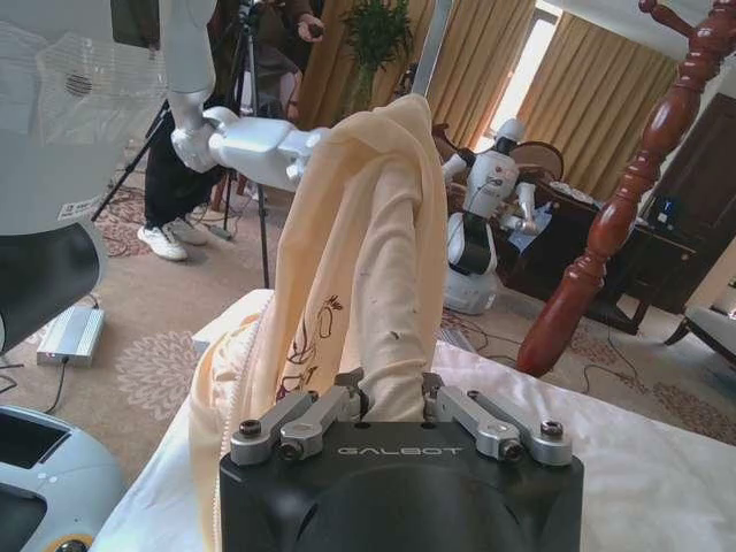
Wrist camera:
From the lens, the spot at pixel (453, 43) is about 14.5 ft away.
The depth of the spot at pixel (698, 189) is 14.1 ft.
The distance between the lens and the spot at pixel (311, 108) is 15.6 ft.
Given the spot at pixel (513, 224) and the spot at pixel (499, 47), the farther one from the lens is the spot at pixel (499, 47).
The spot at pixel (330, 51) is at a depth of 14.8 ft.
